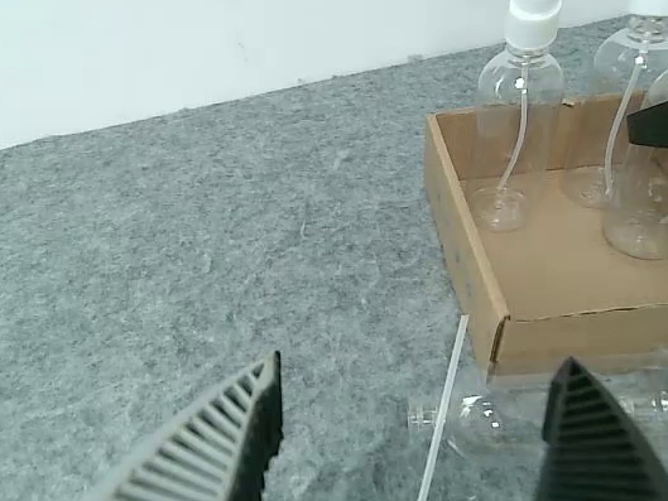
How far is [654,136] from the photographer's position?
0.898 ft

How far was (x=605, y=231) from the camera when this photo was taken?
1.160ft

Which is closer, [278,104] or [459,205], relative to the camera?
[459,205]

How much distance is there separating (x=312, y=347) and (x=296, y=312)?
28mm

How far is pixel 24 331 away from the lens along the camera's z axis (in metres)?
0.343

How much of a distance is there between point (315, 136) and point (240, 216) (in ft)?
0.342

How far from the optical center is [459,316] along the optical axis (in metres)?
0.314

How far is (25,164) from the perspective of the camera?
18.55 inches

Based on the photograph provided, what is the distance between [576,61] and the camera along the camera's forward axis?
525 millimetres

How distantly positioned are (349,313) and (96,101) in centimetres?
32.5

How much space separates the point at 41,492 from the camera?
0.888ft

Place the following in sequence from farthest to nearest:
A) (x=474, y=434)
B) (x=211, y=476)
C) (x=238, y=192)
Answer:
(x=238, y=192) → (x=474, y=434) → (x=211, y=476)

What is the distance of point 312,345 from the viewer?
31.2 centimetres

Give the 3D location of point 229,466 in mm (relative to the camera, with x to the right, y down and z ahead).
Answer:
(-17, 34, 90)

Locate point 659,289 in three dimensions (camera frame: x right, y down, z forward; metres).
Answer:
(0.186, 0.022, 0.322)

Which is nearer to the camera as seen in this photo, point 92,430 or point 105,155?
point 92,430

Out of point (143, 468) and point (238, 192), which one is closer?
point (143, 468)

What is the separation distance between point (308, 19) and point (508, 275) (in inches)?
11.70

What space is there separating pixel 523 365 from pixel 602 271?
0.360 ft

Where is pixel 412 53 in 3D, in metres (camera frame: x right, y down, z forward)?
(0.074, -0.186, 0.547)

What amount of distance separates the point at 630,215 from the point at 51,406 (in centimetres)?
34.5

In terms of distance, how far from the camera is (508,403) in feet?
0.862

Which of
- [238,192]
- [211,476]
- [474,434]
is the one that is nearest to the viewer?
[211,476]
